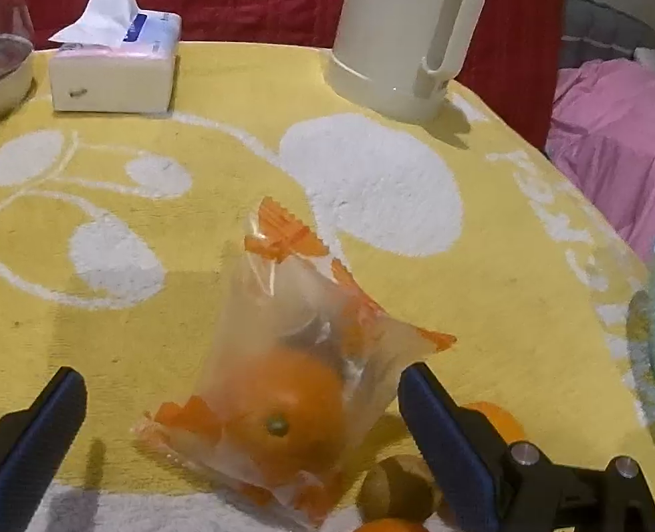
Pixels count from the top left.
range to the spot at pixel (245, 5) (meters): 0.674
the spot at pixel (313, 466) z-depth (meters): 0.109
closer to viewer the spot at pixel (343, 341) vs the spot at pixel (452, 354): spot at pixel (343, 341)
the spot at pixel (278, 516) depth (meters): 0.122
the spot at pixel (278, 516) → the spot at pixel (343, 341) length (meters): 0.067
